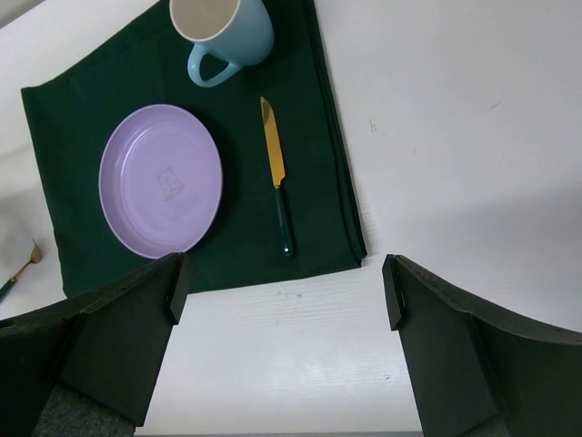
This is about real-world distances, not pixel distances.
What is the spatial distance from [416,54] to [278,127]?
6.72 inches

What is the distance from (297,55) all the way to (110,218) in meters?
0.333

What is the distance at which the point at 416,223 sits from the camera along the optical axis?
380 mm

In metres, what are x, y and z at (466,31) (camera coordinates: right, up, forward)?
(0.170, 0.188, 0.359)

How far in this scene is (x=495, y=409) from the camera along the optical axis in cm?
6.9

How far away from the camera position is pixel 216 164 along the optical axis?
448 mm

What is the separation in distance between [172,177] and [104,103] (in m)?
0.165

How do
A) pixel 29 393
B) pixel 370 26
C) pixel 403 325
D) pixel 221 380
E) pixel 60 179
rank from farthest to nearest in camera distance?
pixel 60 179 → pixel 221 380 → pixel 370 26 → pixel 403 325 → pixel 29 393

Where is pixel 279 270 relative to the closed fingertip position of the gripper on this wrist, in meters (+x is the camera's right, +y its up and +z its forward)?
(-0.017, -0.046, 0.276)

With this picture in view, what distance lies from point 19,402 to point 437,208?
1.205 ft

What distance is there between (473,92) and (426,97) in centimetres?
4.5

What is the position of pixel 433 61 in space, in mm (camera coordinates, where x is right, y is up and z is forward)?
(141, 162, 371)

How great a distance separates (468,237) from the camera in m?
0.363

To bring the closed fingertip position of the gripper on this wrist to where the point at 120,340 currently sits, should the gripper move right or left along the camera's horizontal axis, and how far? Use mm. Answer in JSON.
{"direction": "left", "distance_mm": 44}

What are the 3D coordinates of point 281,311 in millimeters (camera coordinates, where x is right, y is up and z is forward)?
(-22, -118, 438)

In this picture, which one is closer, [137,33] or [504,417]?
[504,417]

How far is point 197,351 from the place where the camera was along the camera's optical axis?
48.3cm

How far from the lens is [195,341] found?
0.483 m

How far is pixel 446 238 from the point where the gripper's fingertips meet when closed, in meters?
0.272

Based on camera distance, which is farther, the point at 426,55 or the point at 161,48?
the point at 161,48

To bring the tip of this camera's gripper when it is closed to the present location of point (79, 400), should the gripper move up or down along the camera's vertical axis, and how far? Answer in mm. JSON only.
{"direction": "down", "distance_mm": 23}

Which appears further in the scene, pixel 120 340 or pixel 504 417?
pixel 120 340

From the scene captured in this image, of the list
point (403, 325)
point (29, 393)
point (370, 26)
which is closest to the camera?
point (29, 393)

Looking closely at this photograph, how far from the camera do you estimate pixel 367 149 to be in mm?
397

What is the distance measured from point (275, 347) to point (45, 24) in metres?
0.616

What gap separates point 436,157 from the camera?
372mm

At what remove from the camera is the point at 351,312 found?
40.8 cm
